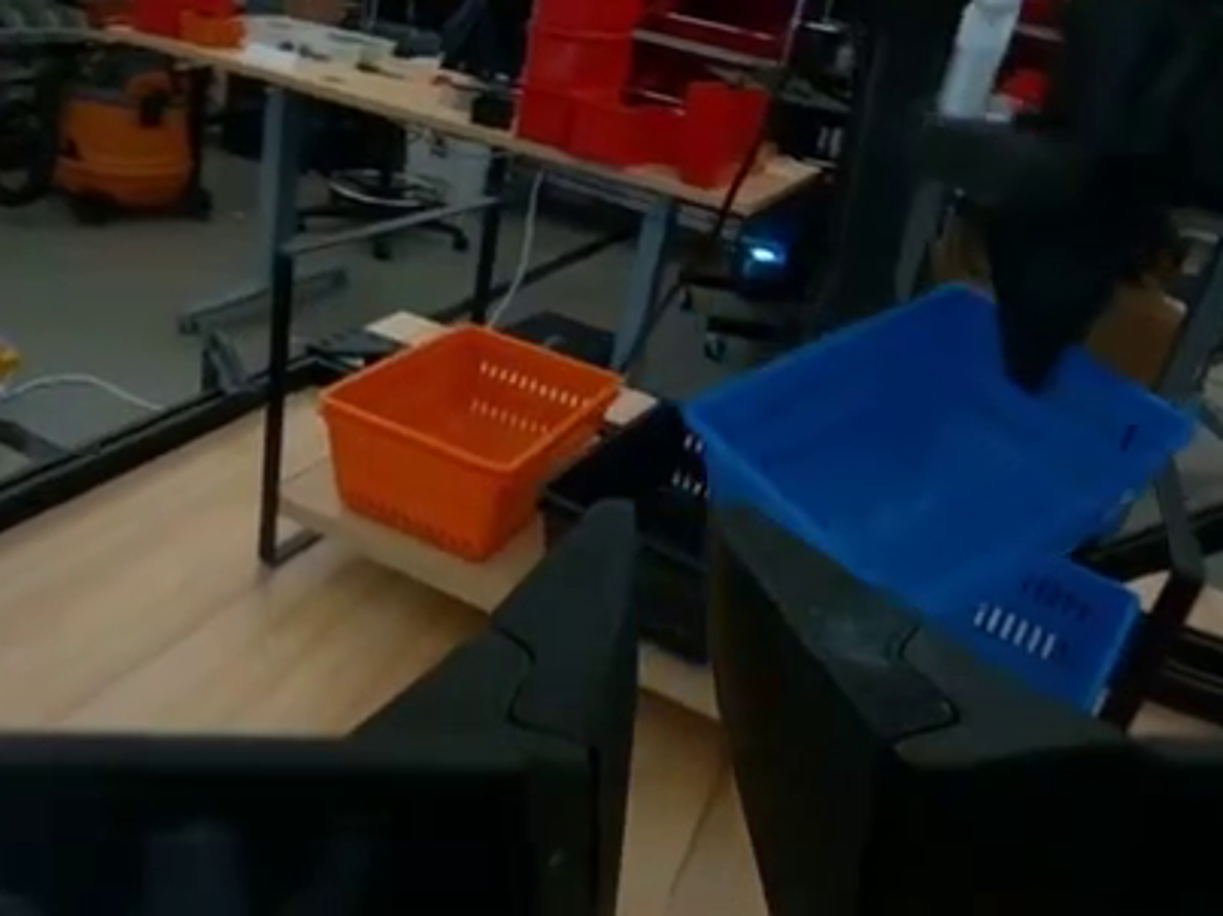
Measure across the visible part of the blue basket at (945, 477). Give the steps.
Real size ≈ 11.3 cm
Edge pixels: (891, 313), (1000, 573)
Size in pixels = √((1000 - 891)² + (573 - 313)²) = 282 px
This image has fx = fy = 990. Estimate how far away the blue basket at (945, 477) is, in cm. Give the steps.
Depth = focal length × real size / size in pixels = 990 × 11.3 / 282 = 39.7 cm
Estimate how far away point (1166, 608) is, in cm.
34.5
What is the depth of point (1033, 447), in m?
0.40
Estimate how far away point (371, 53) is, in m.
2.88
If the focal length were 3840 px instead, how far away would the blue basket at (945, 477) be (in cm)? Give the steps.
Depth = focal length × real size / size in pixels = 3840 × 11.3 / 282 = 153.9 cm
